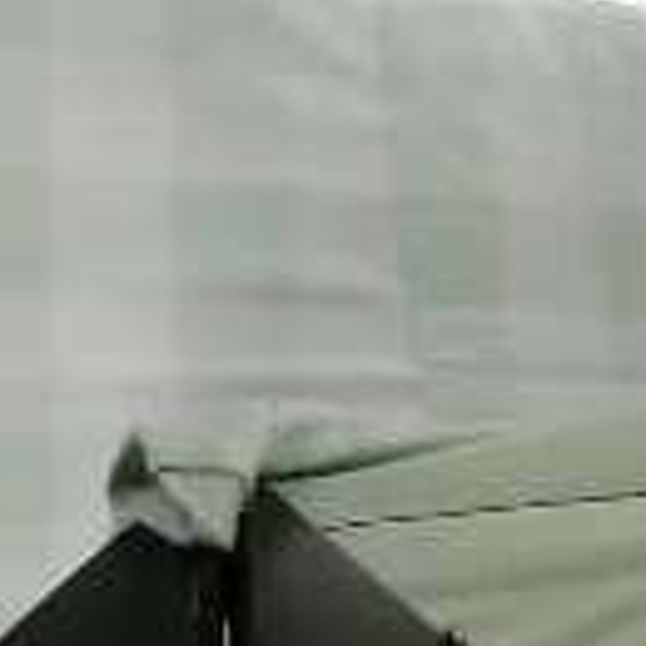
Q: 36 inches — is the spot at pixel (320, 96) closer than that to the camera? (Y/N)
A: Y
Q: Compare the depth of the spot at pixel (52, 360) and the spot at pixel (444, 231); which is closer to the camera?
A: The spot at pixel (52, 360)
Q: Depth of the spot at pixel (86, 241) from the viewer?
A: 14.0 inches
